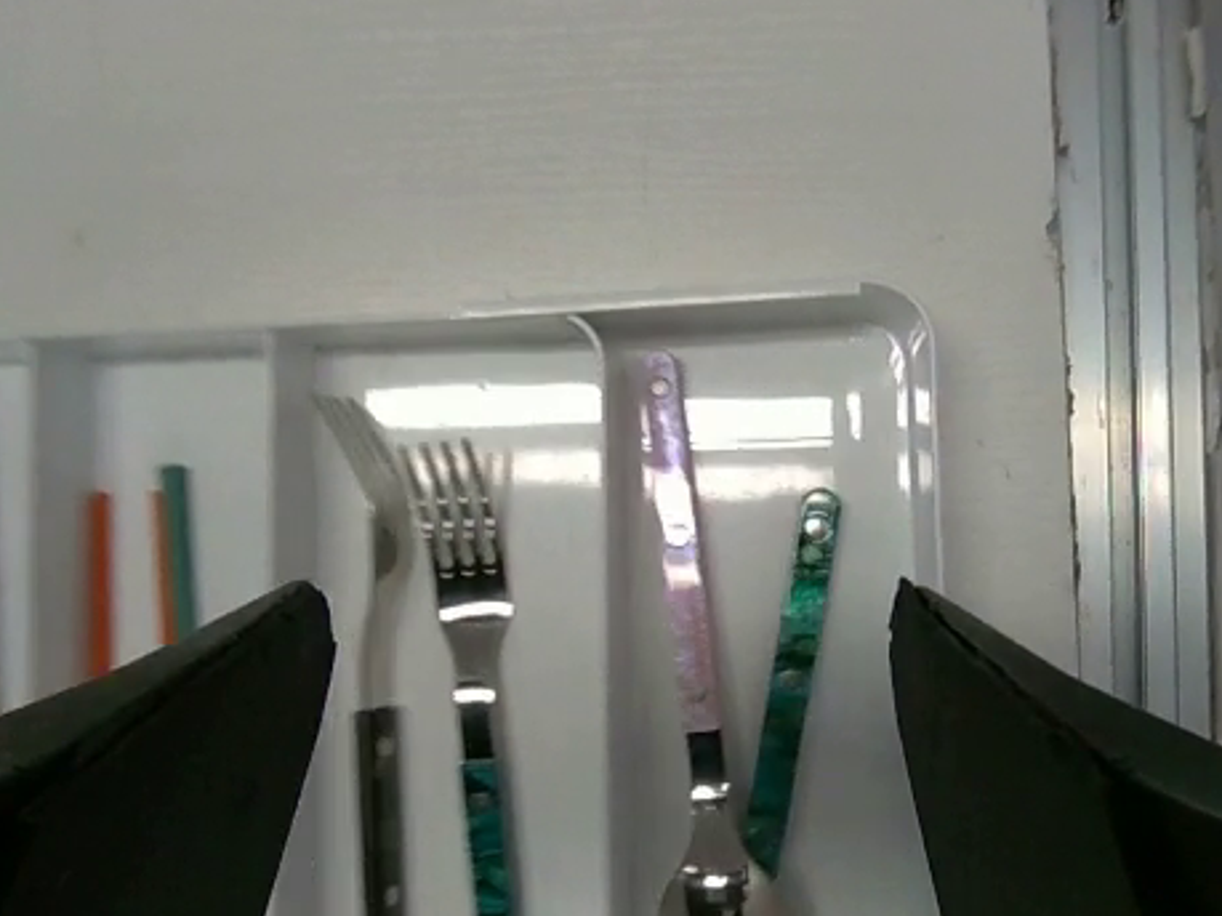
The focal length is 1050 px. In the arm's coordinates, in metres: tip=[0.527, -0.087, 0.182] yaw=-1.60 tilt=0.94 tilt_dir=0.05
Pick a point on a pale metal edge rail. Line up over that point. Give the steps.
Pale metal edge rail: pixel (1119, 315)
Where the gripper would land: (697, 571)
Gap right in the image ≈ 0.135 m
Gap up in the image ≈ 0.083 m
Image right, in the arm's axes = (cos(yaw), sin(yaw)) = (cos(-1.60), sin(-1.60)) = (-0.029, -1.000)
Image up, in the arm's axes = (-sin(yaw), cos(yaw)) = (1.000, -0.029)
Move = gap right * image right + gap up * image up = 0.135 * (-0.029, -1.000) + 0.083 * (1.000, -0.029) = (0.079, -0.137) m
Target = tip + move = (0.527, -0.087) + (0.079, -0.137) = (0.606, -0.224) m
Length of the move = sqrt(0.079^2 + (-0.137)^2) = 0.158 m
Lined up before moving (within 0.02 m)? 0.158 >= 0.02, so no
